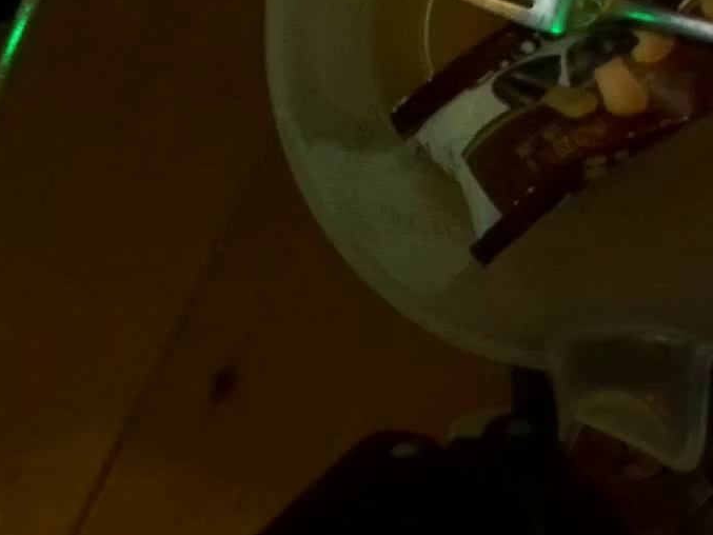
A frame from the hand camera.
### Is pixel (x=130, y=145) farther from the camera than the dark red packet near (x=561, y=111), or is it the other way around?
Pixel (x=130, y=145) is more distant.

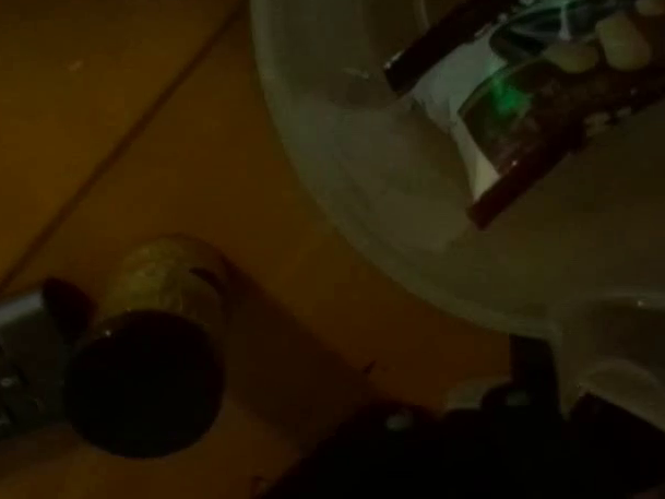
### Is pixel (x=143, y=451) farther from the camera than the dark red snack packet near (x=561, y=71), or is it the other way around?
Pixel (x=143, y=451) is more distant.

